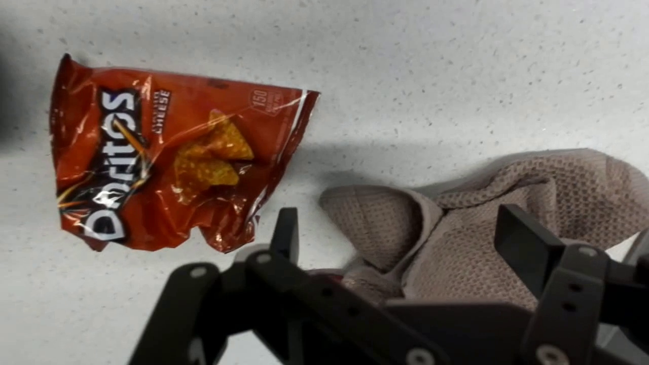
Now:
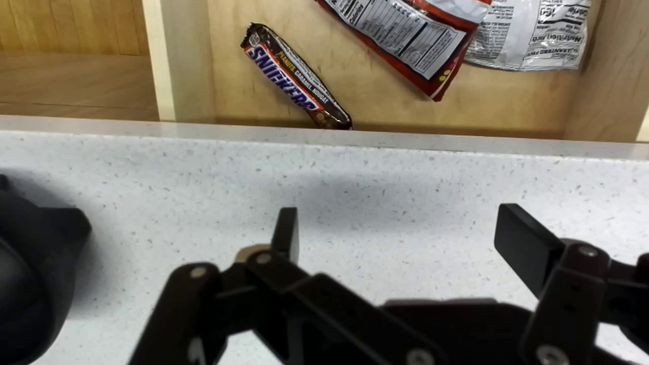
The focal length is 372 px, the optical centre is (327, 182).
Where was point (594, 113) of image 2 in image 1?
out of view
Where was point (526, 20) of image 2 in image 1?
out of view
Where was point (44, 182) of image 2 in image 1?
out of view
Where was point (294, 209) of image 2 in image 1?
on the gripper
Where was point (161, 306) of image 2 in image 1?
on the gripper
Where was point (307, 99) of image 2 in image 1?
out of view
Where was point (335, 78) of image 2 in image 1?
out of view
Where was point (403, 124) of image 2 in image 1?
out of view
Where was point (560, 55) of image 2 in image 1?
out of view
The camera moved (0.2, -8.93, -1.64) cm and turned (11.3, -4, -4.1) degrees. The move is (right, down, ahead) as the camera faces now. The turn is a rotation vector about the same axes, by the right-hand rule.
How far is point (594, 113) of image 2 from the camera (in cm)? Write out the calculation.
Same point in image 1: out of view, so can't triangulate
Depth ≈ 30.8 cm
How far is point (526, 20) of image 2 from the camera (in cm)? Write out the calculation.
Same point in image 1: out of view, so can't triangulate
Depth ≈ 30.2 cm
